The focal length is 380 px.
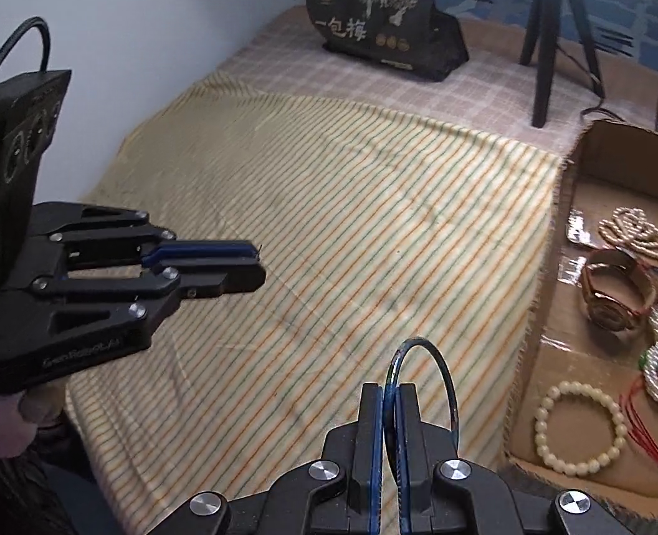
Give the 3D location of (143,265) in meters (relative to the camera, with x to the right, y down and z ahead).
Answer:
(-0.091, -0.002, 0.171)

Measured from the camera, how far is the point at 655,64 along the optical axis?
0.343 m

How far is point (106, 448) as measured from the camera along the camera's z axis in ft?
0.952

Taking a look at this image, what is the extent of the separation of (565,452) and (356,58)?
50.9 centimetres

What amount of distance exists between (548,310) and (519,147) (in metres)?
0.161

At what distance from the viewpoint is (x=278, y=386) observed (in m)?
0.268

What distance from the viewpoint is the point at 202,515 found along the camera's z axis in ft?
0.202

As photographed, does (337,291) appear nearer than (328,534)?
No

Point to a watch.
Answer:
(613, 295)

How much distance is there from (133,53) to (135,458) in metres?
0.564

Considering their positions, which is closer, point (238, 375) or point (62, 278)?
point (62, 278)

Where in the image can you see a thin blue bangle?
[446,380]

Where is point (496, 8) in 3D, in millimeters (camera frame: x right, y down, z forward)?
(259, -447, 494)

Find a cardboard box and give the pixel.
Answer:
(539, 317)

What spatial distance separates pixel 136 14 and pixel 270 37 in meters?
0.253

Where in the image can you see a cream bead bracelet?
[578, 429]

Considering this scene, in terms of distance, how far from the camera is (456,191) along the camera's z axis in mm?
304

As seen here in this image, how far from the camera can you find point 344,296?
0.942 feet

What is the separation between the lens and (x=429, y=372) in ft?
0.775

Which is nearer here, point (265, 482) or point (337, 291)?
point (265, 482)

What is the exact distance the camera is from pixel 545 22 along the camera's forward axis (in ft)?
0.864
